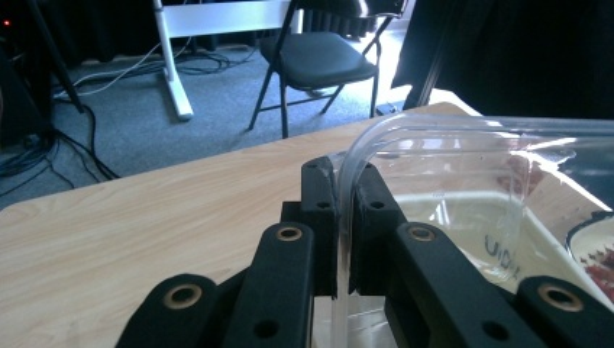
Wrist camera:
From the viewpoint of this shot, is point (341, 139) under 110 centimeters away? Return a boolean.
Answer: True
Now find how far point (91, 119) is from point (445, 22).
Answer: Approximately 165.0 centimeters
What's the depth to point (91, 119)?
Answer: Approximately 148.5 centimeters
